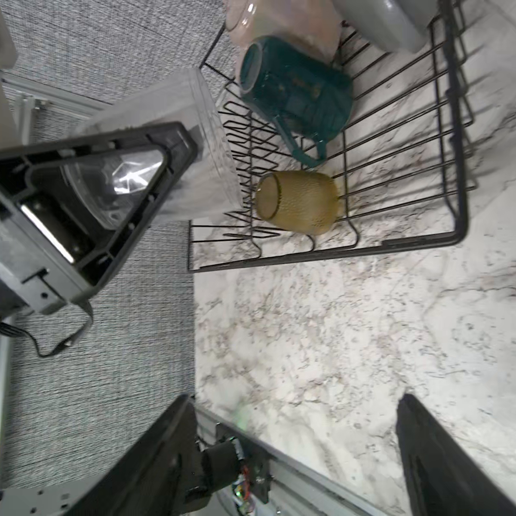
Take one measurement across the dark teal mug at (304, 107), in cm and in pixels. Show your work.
Actual size ≈ 12.4 cm
Endpoints: (240, 70), (341, 129)
Size in pixels = sqrt((341 - 240)^2 + (129 - 70)^2) = 117 px
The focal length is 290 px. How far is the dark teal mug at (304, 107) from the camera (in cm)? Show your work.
Distance = focal length * actual size / size in pixels = 290 * 12.4 / 117 = 30.7 cm
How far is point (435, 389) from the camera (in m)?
0.265
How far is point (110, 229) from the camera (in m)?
0.140
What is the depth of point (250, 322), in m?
0.539
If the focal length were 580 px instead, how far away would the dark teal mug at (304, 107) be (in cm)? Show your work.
Distance = focal length * actual size / size in pixels = 580 * 12.4 / 117 = 61.5 cm
